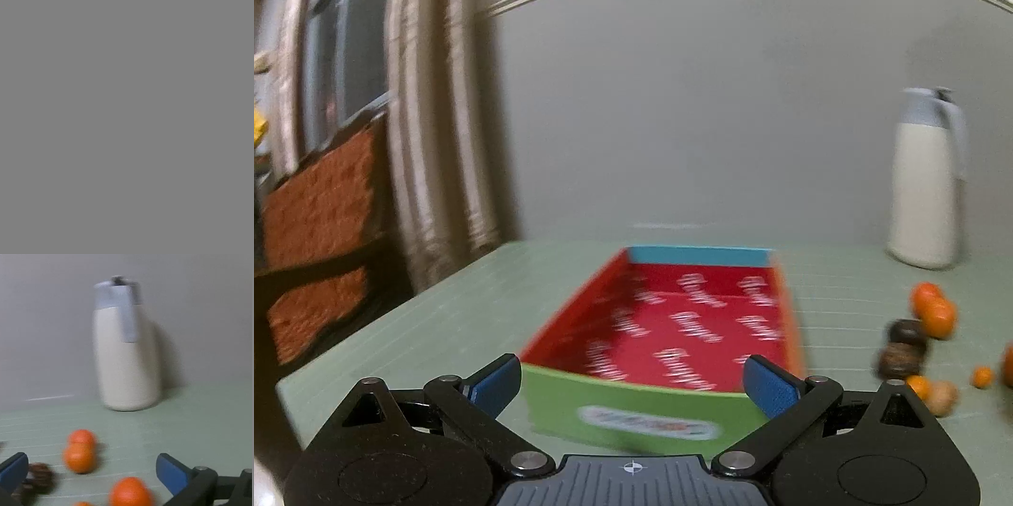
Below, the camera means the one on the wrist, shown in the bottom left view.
Measure the width of the cream jug at pixel [126, 366] from the image.
Answer:
135 mm
Camera-to-cream jug at pixel [126, 366] range?
Answer:
440 mm
So how far is the green table at pixel [235, 426] from the cream jug at pixel [126, 366]?
Answer:
236 mm
